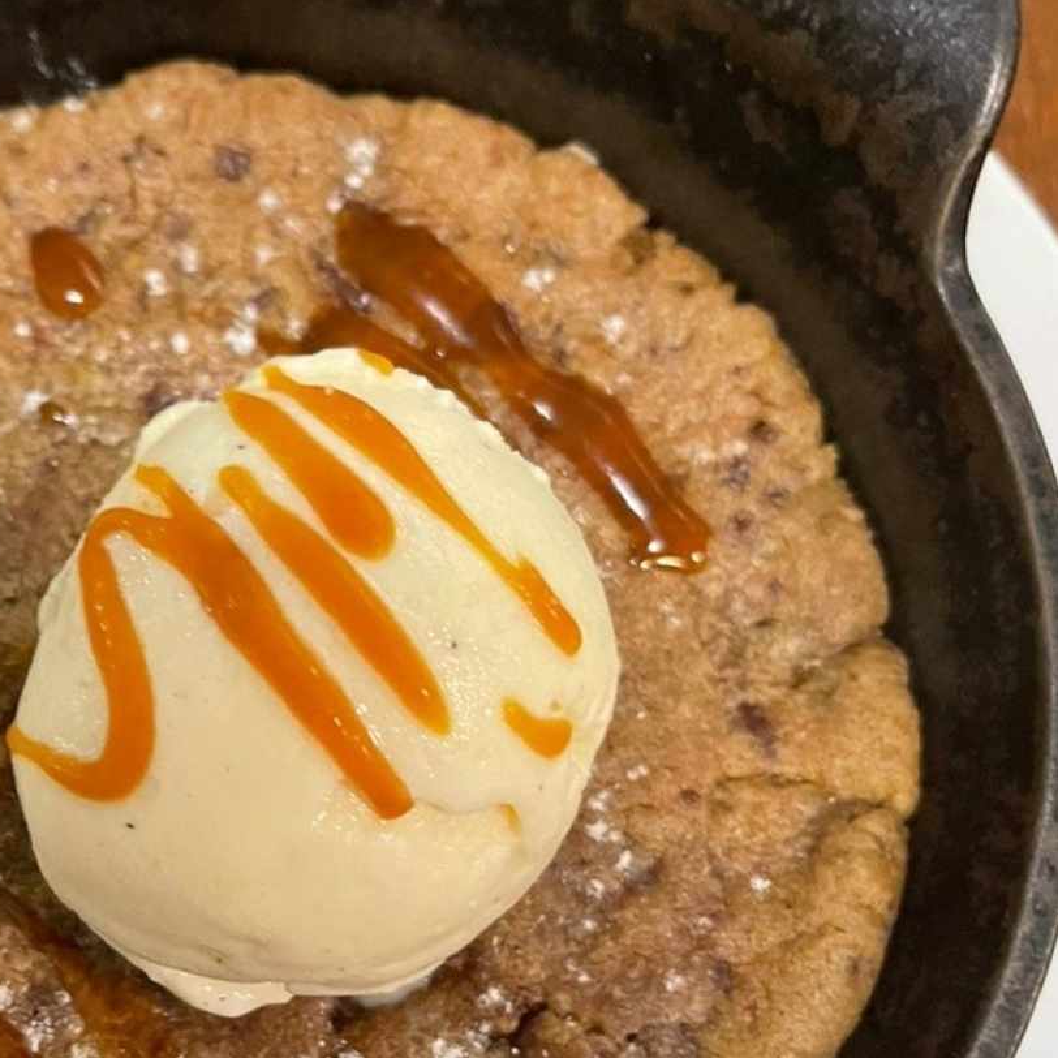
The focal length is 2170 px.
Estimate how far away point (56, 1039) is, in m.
0.23
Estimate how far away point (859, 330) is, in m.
0.23
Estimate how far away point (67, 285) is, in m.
0.24
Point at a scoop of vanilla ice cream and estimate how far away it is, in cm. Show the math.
Position in the image: (259, 781)
Endpoints: (154, 976), (504, 446)
Apparent size = √((504 - 154)² + (976 - 446)²) = 635 px
Real size ≈ 6.2 cm
Distance from the camera = focal length × real size / apparent size = 2170 × 6.2 / 635 = 21.2 cm
